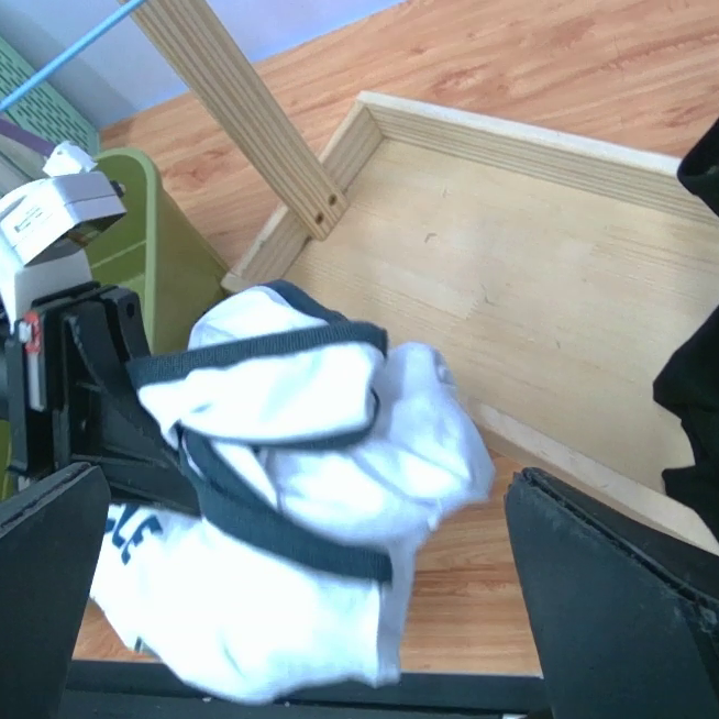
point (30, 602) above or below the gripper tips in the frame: below
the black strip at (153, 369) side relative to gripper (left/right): left
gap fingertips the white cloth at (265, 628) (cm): 17
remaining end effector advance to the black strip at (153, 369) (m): 0.14
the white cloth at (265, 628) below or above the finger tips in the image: below
